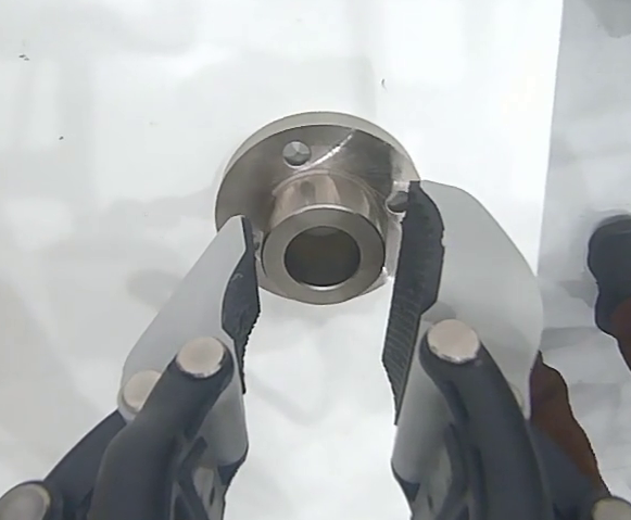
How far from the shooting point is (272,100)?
12.3cm

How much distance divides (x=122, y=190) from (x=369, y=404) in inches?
4.44

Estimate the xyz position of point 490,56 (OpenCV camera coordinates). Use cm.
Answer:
(3.9, -4.6, 11.6)

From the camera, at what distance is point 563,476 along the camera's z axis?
75 millimetres

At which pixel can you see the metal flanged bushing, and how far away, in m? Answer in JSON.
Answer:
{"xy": [310, 154], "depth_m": 0.126}

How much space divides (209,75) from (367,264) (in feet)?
0.19

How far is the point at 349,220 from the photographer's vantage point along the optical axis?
114mm

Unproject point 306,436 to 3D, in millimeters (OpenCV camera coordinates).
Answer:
(-5, 68, 203)

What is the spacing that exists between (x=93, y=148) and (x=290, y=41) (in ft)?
0.19

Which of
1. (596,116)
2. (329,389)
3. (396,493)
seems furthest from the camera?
(596,116)

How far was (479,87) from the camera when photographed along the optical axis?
121 millimetres

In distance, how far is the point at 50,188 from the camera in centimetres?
13.9

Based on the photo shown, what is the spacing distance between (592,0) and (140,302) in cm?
74.8

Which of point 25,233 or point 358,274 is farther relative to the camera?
point 25,233

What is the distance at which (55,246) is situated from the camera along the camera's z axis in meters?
0.15

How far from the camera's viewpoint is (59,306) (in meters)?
0.16

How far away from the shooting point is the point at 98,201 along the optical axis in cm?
14.1
